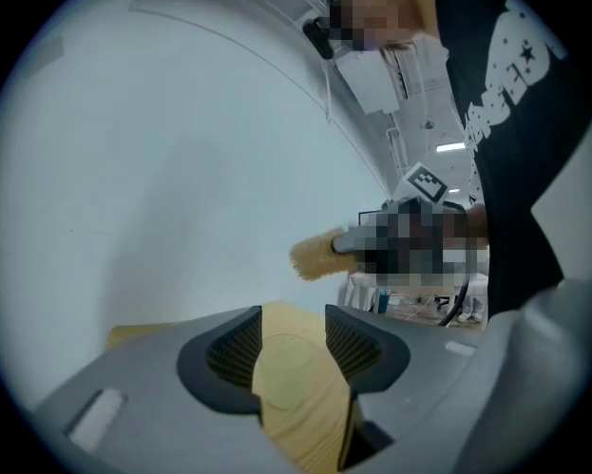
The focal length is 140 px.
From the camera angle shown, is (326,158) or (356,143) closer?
(326,158)

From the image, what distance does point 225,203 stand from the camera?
45.0 cm

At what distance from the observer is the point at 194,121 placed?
0.350 metres

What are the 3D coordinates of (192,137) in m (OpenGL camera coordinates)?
(-0.345, 0.334, -0.354)

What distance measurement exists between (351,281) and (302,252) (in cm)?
94.7

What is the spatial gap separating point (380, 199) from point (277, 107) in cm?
200.3

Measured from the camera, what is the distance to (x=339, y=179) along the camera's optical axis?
106.0 centimetres

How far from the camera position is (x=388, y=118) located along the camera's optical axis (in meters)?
1.612

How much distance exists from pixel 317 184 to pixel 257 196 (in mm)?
440

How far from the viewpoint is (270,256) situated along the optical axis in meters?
0.579

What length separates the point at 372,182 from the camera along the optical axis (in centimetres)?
177.3

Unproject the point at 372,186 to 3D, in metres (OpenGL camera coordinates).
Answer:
(1.050, 0.687, -1.750)

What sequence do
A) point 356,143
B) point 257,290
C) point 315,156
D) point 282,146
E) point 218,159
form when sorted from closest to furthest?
point 218,159
point 257,290
point 282,146
point 315,156
point 356,143

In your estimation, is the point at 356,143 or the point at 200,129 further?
the point at 356,143

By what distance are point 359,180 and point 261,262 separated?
135.0cm

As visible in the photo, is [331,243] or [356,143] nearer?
[331,243]

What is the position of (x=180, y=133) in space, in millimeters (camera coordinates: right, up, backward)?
(-376, 337, -322)

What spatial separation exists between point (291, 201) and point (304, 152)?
0.346 m

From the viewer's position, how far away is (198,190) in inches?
15.04

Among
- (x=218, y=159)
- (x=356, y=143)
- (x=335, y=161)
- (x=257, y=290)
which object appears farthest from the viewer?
(x=356, y=143)

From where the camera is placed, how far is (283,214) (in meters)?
0.638

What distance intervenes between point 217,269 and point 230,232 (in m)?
0.131

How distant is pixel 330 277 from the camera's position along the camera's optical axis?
2.953ft
